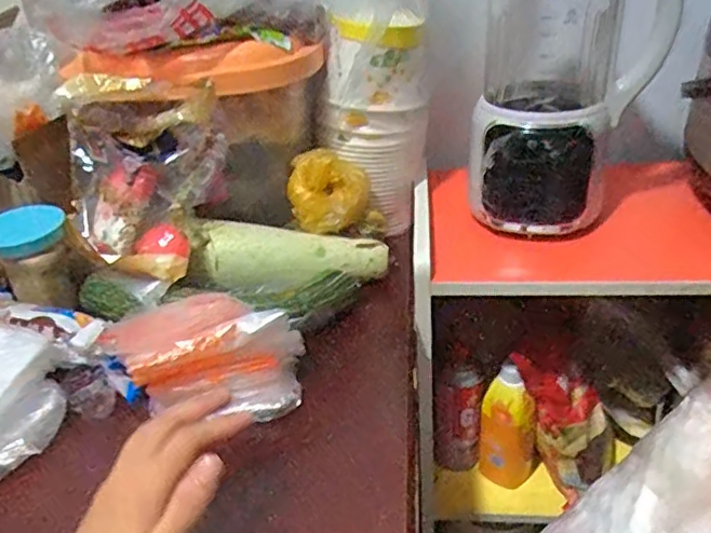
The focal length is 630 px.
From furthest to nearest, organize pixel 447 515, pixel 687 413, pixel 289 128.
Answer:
pixel 447 515
pixel 289 128
pixel 687 413

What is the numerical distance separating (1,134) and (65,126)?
0.203ft

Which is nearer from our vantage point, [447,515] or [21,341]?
[21,341]

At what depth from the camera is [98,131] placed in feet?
2.155

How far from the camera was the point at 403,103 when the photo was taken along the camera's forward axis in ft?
2.420

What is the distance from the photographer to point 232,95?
2.111ft

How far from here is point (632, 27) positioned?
62.7 centimetres

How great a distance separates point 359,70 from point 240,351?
346 millimetres

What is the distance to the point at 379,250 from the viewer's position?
0.711 m

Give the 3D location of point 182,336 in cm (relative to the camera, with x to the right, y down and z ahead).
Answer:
(-14.6, 5.9, 53.3)

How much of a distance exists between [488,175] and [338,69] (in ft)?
0.676

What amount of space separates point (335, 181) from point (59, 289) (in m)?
0.317

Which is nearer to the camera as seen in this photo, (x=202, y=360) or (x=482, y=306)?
(x=202, y=360)

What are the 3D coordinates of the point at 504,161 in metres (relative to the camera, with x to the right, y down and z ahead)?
(0.157, -0.111, 0.667)

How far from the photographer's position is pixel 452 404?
0.832 m

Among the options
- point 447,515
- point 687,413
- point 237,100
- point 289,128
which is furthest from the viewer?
point 447,515

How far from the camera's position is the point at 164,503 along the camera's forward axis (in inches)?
14.43

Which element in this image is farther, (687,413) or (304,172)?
(304,172)

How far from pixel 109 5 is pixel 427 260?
39.5 cm

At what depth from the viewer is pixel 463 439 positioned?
85.5 cm

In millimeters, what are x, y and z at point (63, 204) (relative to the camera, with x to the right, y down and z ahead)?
(-333, -71, 722)

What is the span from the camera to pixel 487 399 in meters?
0.806

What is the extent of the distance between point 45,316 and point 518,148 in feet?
1.637
